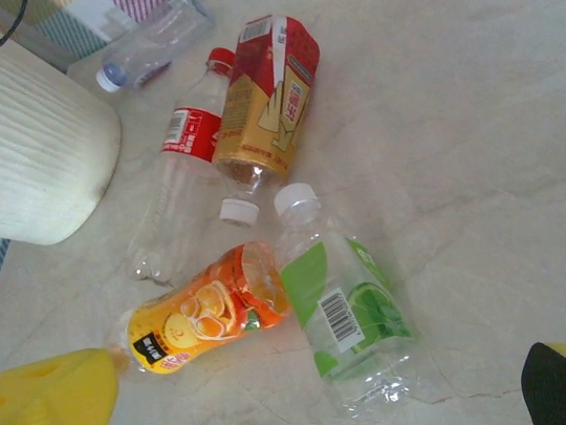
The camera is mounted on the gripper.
Operator: If the gripper swept sideways toward the orange-drink bottle at pixel (x=237, y=297), which of its sides, right or left, would the gripper reach first, as seen from the camera?
Robot: right
Operator: If the image were displayed upside down on a monitor, which of the orange-drink bottle at pixel (x=237, y=297) or the white cap at pixel (x=298, y=192) would a viewer see further down the screen?
Robot: the white cap
